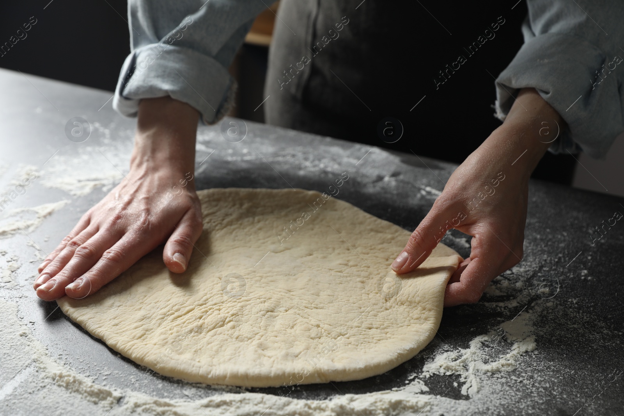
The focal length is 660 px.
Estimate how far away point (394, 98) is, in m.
0.769
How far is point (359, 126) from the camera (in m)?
0.816
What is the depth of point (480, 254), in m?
0.516
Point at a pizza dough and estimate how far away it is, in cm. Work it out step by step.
Pixel: (273, 294)
Edges: (67, 313), (448, 278)
Size in the image = sqrt((448 - 67)**2 + (313 - 278)**2) = 383 px
True size ~ 29.8 cm
Depth = focal length * true size / size in the image = 660 * 29.8 / 383 = 51.4 cm
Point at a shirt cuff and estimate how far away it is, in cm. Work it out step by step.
Pixel: (174, 81)
Edges: (120, 75), (235, 88)
Size in the image = sqrt((235 - 120)**2 + (88 - 75)**2) = 116 px
True size ~ 11.2 cm
Depth = focal length * true size / size in the image = 660 * 11.2 / 116 = 63.7 cm
